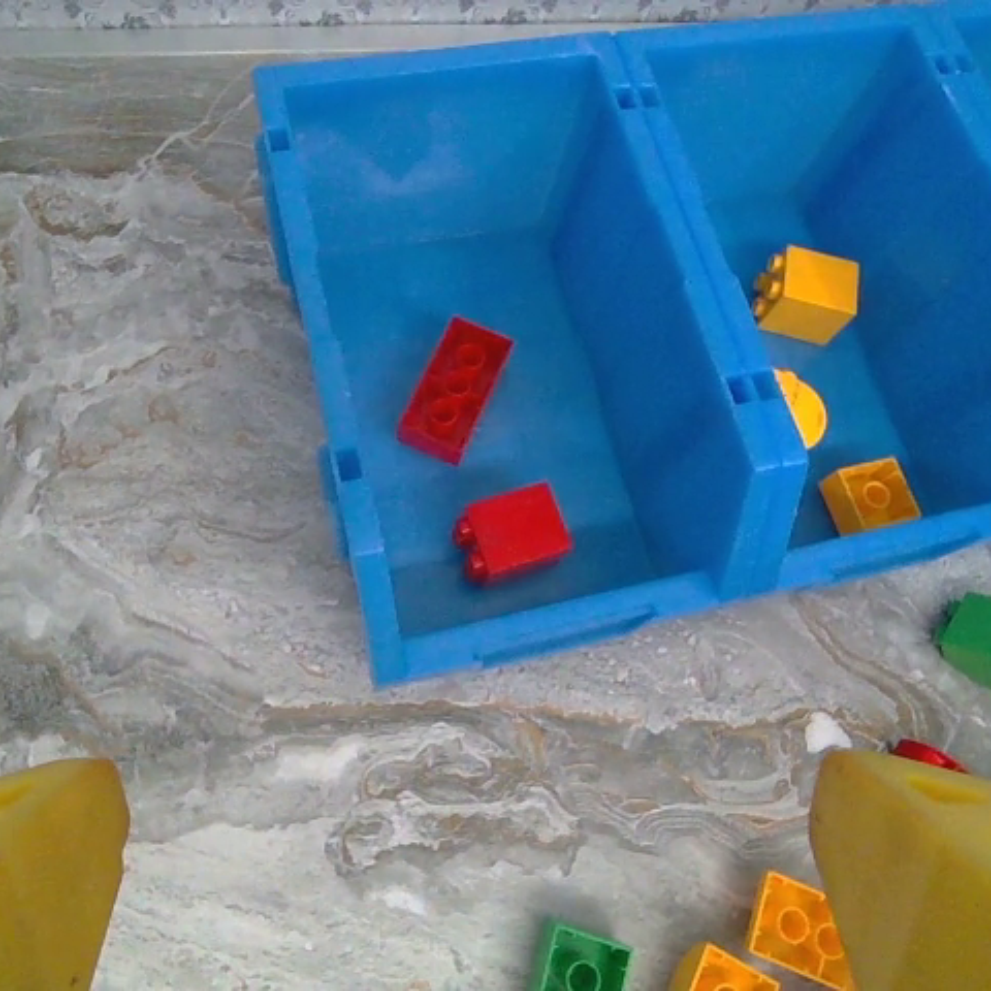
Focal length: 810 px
If the image were mirrored left-to-right, which side would the red lego near [451, 397] be on relative to the green brick near [987, 638], left or right?
Answer:
right
From the camera's viewpoint, on which side of the green brick near [987, 638] is the red lego near [451, 397] located: left or right?
Answer:
left
